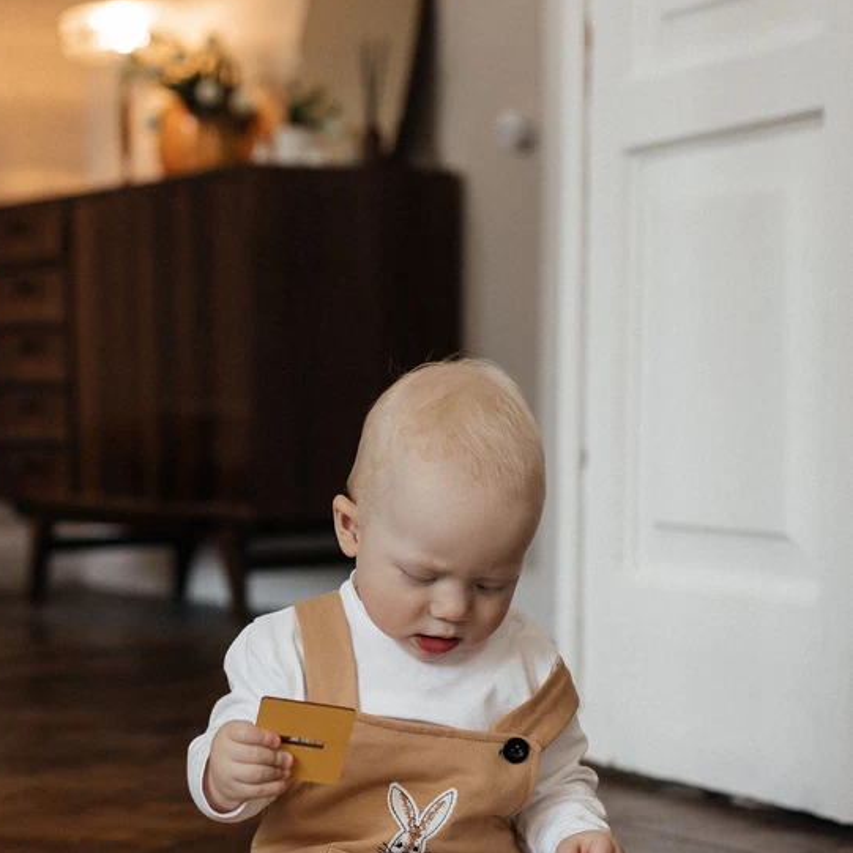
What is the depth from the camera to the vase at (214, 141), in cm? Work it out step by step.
Edge pixels: (156, 136), (258, 136)
Actual size across the view ≈ 25.2 cm
Apparent size = 258 − 156 = 102 px
Focal length ≈ 1790 px
Depth = focal length × actual size / apparent size = 1790 × 25.2 / 102 = 442.2 cm
